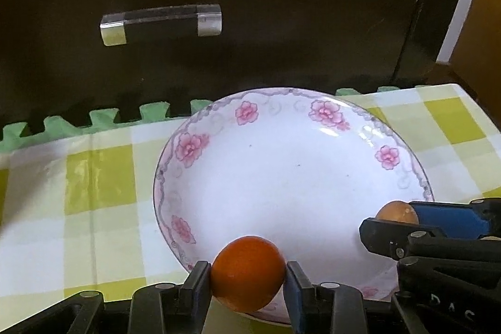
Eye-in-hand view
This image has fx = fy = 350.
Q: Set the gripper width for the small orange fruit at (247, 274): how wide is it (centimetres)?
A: 2.9 centimetres
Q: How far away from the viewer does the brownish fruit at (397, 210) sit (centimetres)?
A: 17.6 centimetres
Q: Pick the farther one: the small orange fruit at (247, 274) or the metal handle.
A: The metal handle
